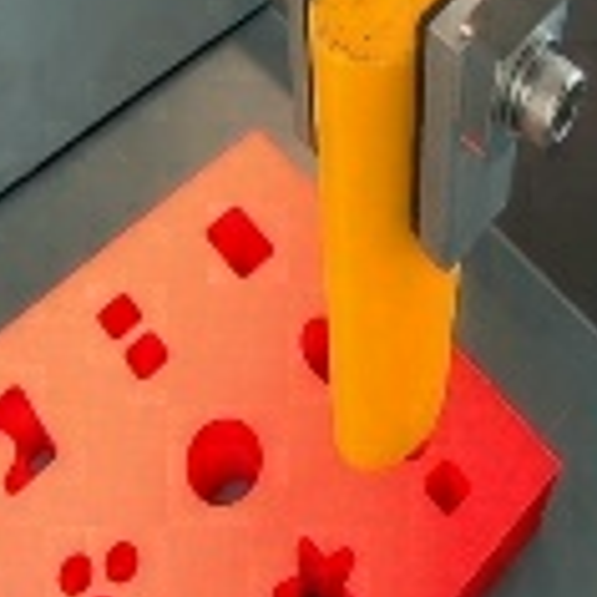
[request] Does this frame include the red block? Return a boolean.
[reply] true
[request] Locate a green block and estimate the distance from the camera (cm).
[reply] not found
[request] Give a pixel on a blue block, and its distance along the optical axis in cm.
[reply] not found
